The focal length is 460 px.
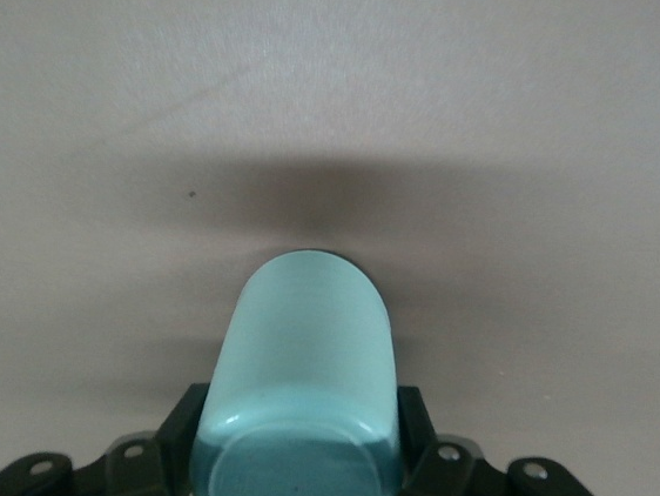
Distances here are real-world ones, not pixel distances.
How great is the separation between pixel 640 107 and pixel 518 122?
0.048m

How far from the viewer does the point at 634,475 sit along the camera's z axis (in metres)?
0.219

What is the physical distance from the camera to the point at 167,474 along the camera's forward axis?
0.119 m

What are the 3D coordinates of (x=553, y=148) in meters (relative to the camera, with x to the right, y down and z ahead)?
(0.089, -0.039, 0.177)

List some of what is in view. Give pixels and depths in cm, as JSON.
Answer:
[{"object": "cup", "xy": [305, 348], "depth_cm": 13.5}]

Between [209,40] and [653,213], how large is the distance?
7.49 inches

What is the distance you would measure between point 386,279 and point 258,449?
95 millimetres

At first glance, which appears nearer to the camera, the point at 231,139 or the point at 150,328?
the point at 231,139

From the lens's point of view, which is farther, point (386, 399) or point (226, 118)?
point (226, 118)

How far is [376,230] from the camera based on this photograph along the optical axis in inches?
7.37

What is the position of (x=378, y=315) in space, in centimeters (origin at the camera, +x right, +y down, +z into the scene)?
(1.8, 2.5, 17.2)

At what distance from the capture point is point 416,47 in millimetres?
168

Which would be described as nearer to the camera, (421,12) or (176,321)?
(421,12)

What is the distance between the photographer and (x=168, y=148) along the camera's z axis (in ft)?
0.587

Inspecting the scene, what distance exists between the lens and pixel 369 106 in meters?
0.174

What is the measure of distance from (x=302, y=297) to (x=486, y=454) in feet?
0.430

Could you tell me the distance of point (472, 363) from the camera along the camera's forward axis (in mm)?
203

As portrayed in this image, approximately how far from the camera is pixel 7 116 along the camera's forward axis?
0.176 meters
